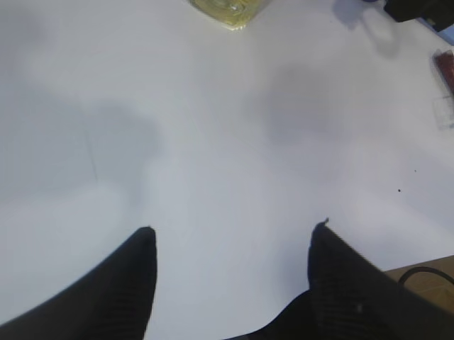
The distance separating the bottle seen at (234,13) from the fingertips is 8.9 in.
